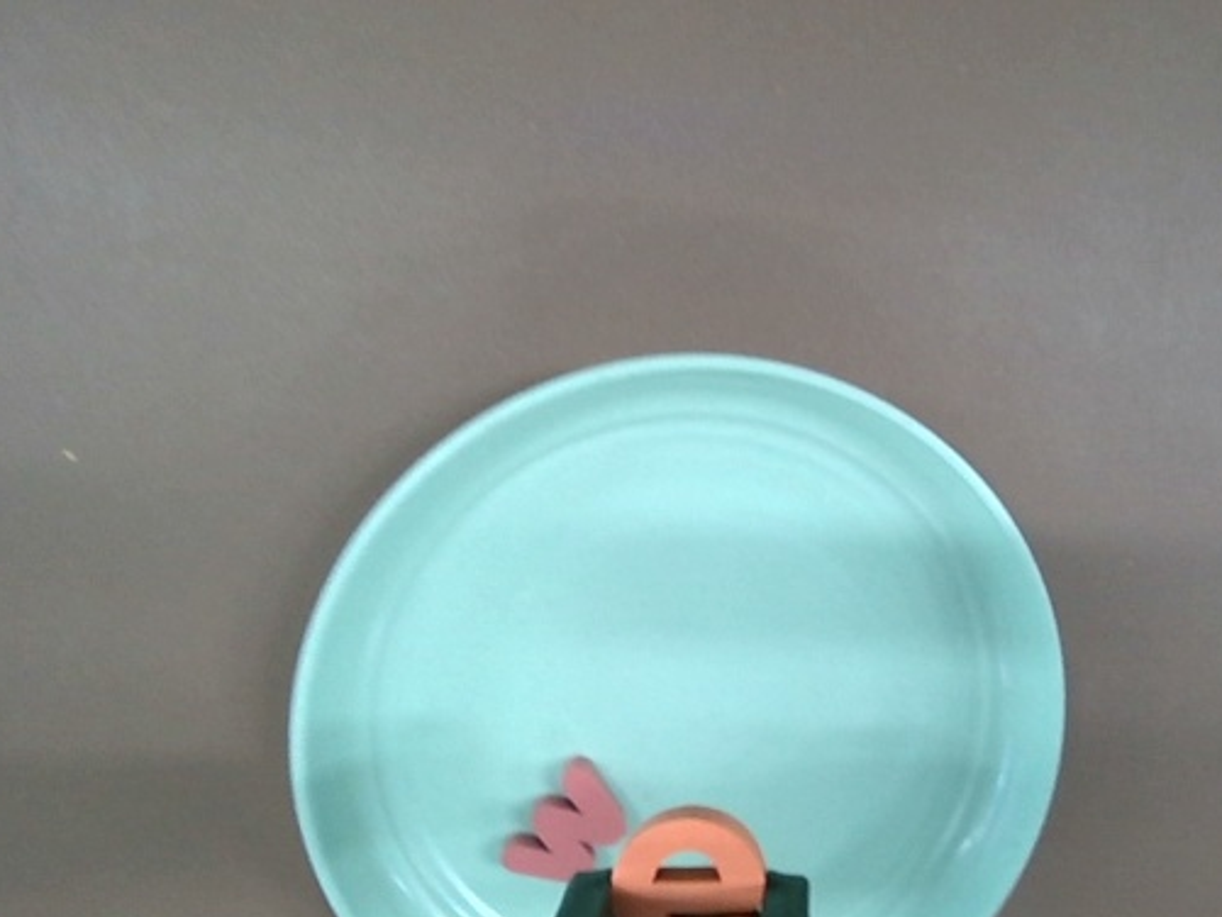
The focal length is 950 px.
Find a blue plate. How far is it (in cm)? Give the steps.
Pixel: (708, 574)
Edge pixels: (295, 685), (1061, 673)
Size in the image = sqrt((1061 - 295)^2 + (685 - 673)^2) = 766 px
True size: about 19.3 cm
Depth = focal length * true size / size in the image = 950 * 19.3 / 766 = 23.9 cm
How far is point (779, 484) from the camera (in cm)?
25.0
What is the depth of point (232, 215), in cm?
22.1
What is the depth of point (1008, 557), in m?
0.25
